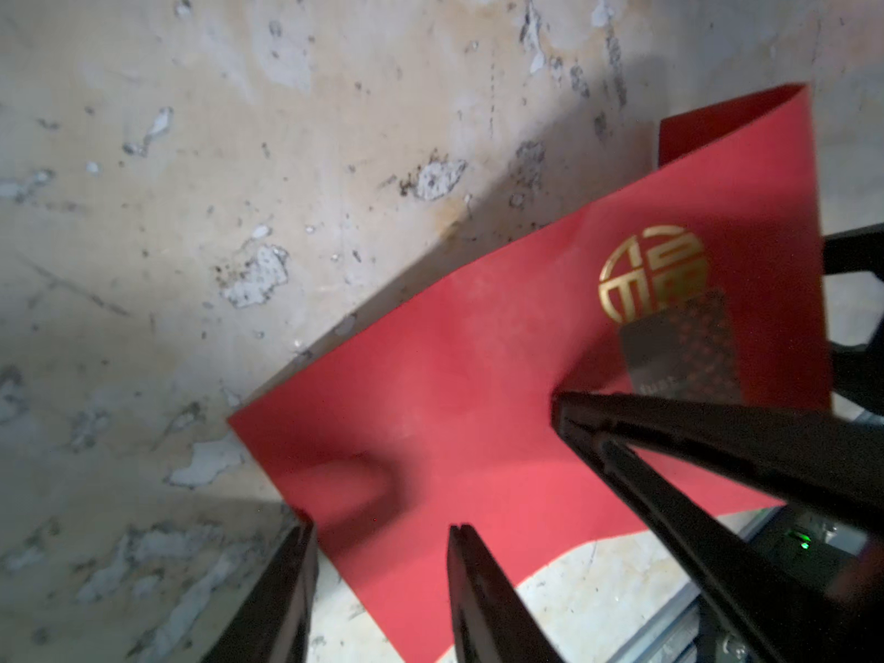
(1) tcp to the gold seal located at (652, 272) along the approach axis, how far
a) 7.9 centimetres
b) 30.0 centimetres
c) 15.4 centimetres
d) 4.0 centimetres
Solution: d) 4.0 centimetres
(2) Say whether the gold seal located at (652, 272) is left of the gripper.
a) No
b) Yes
Solution: a) No
